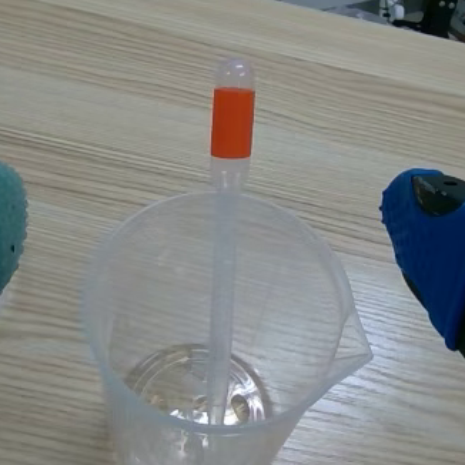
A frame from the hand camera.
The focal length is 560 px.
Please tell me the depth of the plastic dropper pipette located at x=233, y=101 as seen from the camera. 164 mm
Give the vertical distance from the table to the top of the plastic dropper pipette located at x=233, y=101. 131 mm
